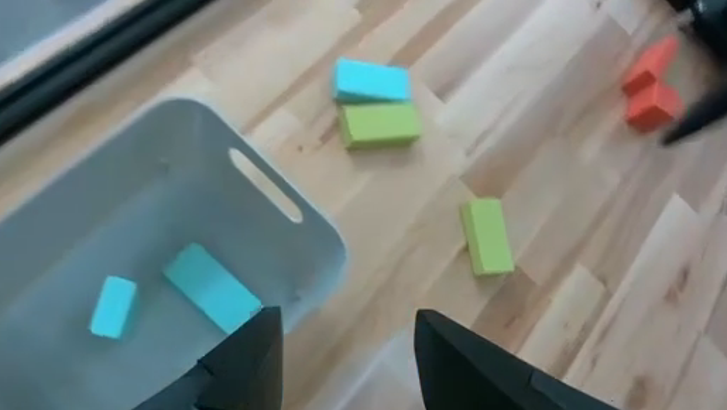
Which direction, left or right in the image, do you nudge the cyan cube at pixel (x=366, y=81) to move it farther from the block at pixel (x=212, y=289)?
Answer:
right
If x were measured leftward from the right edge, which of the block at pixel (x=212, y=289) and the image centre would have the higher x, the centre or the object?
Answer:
the object
